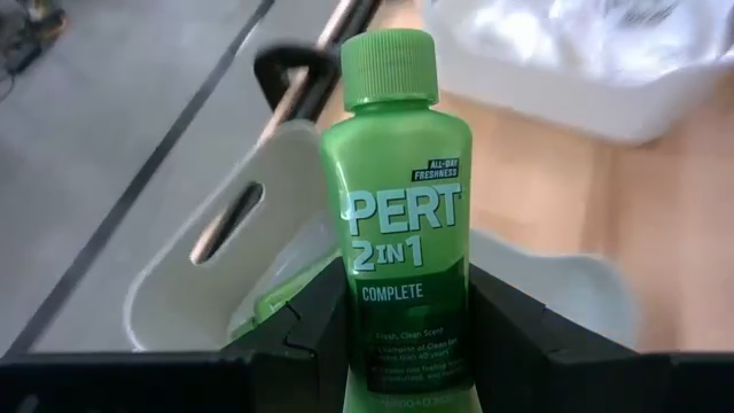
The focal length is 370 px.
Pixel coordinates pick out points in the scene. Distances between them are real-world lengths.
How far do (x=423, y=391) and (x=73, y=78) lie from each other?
2594 millimetres

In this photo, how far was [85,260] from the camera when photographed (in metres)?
1.393

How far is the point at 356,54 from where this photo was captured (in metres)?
0.087

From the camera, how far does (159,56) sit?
1.953 metres

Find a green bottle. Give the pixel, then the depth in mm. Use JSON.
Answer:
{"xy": [396, 218], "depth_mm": 83}

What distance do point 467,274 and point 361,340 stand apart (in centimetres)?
2.9

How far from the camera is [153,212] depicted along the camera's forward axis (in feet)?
4.760

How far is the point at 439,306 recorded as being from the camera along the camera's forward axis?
0.084 metres

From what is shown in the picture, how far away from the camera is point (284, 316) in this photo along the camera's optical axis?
7.0cm

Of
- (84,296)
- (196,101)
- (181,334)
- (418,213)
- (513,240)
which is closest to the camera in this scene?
(418,213)

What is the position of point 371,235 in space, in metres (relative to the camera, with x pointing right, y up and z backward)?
(0.000, -0.006, -0.084)

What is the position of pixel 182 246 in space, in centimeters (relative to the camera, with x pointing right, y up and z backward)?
(-9.6, -1.8, -18.9)

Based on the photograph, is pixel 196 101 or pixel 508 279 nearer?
pixel 508 279

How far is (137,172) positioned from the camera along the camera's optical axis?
61.87 inches

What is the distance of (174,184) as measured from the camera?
4.926 feet

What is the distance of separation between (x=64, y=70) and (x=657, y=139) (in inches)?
105.99

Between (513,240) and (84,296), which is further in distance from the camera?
(84,296)

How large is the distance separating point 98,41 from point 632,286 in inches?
108.29
